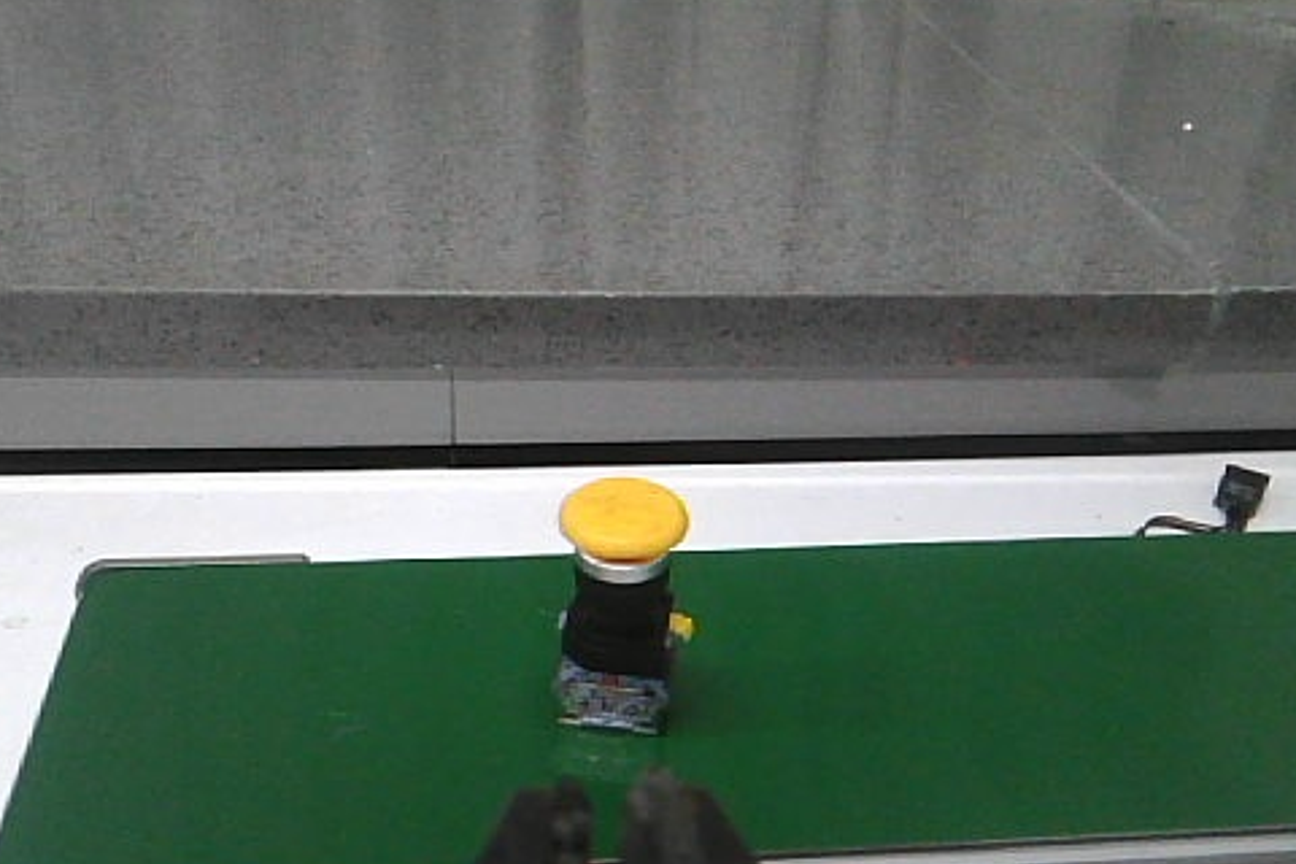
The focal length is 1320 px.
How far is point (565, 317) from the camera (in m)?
0.617
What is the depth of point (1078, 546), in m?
0.508
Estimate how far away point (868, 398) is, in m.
0.676
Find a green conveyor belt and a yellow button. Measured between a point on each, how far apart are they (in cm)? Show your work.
Green conveyor belt: pixel (255, 722), depth ~ 41.2 cm
Yellow button: pixel (619, 519), depth ~ 38.7 cm
Offset across the image ~ 12.9 cm
Depth offset = 41.2 - 38.7 = 2.5 cm
Straight-line distance = sqrt(offset across the image**2 + depth offset**2) = sqrt(12.9**2 + 2.5**2) = 13.1 cm
